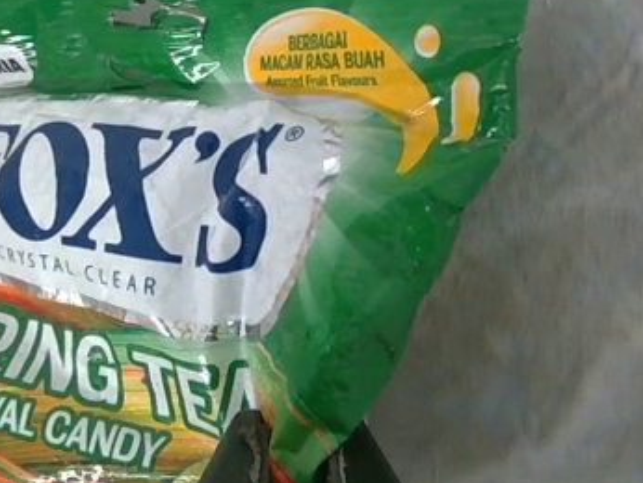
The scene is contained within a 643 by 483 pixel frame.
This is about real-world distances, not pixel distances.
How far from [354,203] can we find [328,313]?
0.51 inches

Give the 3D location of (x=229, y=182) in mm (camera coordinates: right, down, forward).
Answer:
(-12, -8, 96)

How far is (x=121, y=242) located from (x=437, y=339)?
0.161 feet

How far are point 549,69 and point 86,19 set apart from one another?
0.07m

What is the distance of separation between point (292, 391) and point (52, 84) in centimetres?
7.1

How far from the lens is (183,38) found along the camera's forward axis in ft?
0.34

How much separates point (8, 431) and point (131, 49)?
0.06m

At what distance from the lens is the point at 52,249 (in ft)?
0.36

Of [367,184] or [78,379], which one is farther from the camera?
[78,379]

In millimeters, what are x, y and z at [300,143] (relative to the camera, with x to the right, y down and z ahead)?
(-3, -12, 92)

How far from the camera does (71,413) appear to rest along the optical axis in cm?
10.8

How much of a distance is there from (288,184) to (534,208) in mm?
37

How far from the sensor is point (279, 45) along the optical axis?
0.10 m

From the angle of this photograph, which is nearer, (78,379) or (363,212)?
(363,212)

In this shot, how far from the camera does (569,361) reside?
0.10 meters

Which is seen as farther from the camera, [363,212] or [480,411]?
[480,411]

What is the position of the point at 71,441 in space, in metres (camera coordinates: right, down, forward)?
(-0.037, 0.029, 0.108)

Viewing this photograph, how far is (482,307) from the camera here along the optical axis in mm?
109

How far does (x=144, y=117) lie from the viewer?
10.6 centimetres

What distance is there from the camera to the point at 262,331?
0.09 metres

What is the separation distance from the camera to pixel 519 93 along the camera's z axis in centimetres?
10.5
